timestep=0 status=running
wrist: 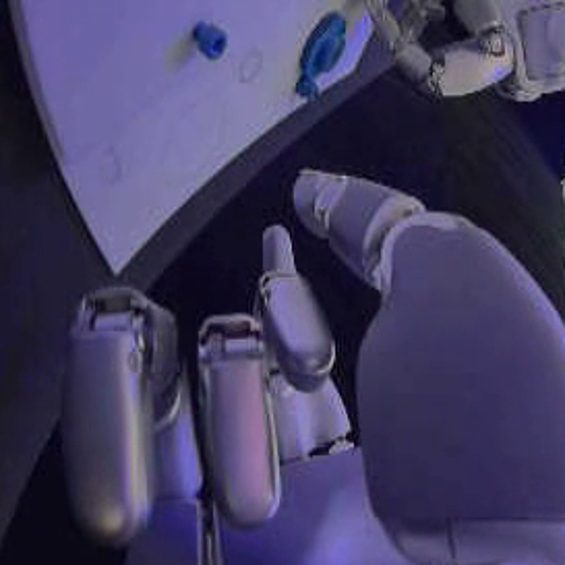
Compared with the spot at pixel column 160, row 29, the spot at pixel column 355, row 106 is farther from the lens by 39.1 centimeters.
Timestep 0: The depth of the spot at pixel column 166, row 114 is 15.6 centimeters.
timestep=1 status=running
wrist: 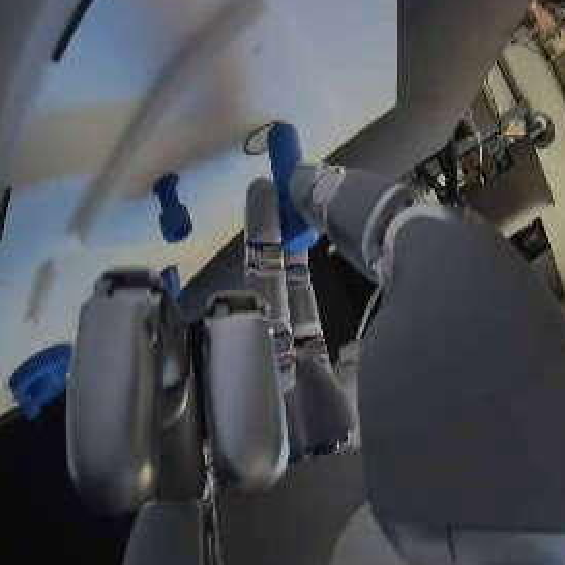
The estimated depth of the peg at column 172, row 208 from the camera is 11.5 centimeters.
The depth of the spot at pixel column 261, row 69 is 9.8 centimeters.
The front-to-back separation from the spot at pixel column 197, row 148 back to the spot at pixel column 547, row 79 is 134.3 centimeters.
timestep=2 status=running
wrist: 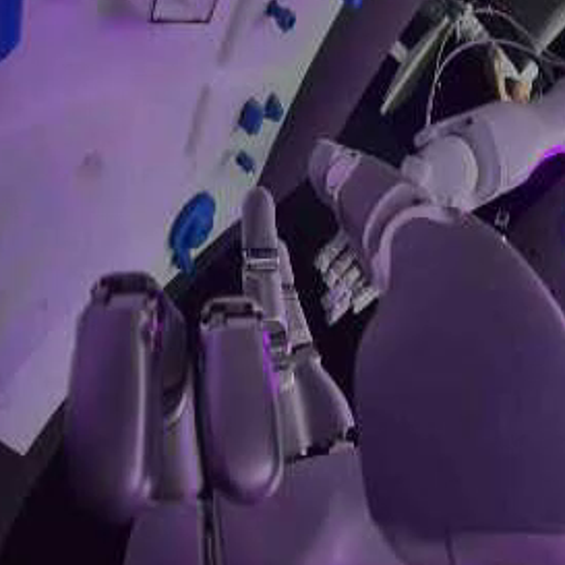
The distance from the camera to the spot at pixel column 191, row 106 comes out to 18.8 centimeters.
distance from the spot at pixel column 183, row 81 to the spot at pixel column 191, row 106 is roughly 2.4 centimeters
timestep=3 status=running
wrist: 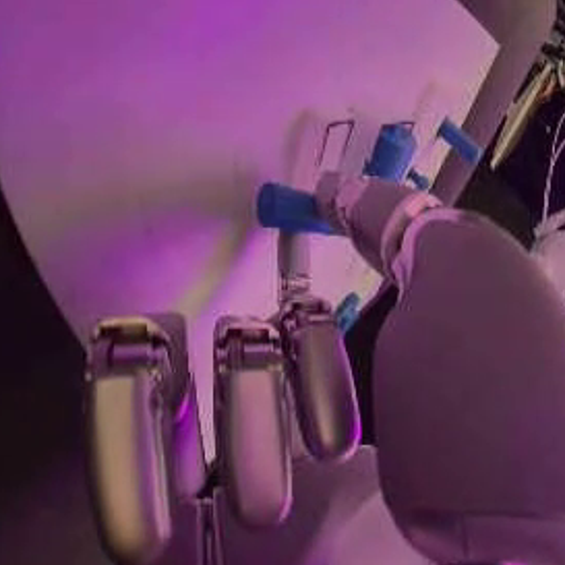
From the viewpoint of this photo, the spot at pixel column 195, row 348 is 16.2 centimeters away.
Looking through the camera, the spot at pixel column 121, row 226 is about 8.9 centimeters away.
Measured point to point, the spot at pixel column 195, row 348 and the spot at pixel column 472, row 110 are 35.5 centimeters apart.
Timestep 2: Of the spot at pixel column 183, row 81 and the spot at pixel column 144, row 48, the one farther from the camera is the spot at pixel column 183, row 81.
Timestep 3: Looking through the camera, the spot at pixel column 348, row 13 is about 9.3 centimeters away.
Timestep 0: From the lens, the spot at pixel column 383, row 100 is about 54.6 centimeters away.
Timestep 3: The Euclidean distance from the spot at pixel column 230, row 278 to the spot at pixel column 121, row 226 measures 6.9 centimeters.
